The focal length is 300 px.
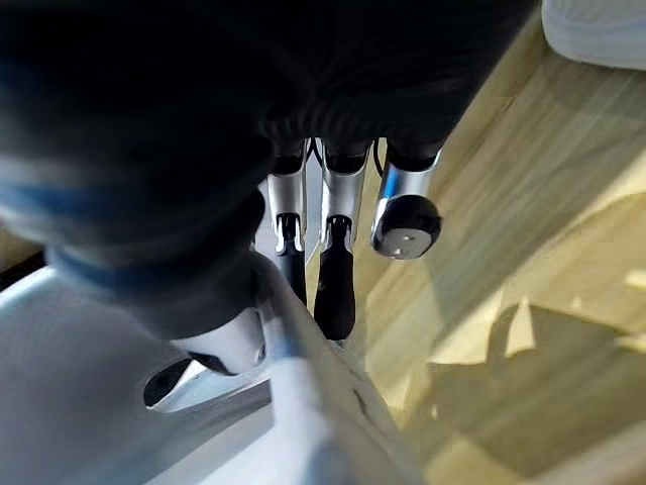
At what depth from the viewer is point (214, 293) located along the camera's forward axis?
0.064 metres

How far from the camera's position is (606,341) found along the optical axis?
10.0 cm

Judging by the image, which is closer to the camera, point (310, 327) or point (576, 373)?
point (310, 327)

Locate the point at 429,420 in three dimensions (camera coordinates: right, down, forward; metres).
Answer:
(0.057, 0.081, 0.149)

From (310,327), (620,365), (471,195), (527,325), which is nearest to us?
(310,327)

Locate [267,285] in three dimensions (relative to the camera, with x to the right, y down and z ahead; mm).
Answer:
(-12, 8, 80)

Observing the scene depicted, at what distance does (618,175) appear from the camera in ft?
0.372

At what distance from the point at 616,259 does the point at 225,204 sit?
0.132m

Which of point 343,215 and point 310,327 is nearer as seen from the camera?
point 310,327

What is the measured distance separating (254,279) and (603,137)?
152 mm

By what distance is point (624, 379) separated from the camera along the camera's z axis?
0.303 feet

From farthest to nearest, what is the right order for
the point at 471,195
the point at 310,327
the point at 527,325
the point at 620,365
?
the point at 471,195 > the point at 527,325 > the point at 620,365 > the point at 310,327

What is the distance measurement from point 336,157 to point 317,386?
0.264 feet

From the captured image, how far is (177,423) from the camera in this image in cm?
11.9

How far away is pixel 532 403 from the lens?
0.113 metres

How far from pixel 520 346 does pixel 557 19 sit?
0.506 feet

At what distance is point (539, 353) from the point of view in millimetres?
117

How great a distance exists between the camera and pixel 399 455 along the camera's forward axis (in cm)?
7.3

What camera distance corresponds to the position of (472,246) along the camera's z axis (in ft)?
0.537

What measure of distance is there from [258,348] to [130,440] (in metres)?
0.065

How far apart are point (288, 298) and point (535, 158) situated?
14.6 cm

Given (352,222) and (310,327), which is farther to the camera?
(352,222)

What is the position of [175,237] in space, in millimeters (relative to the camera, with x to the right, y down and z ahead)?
(-24, -3, 52)
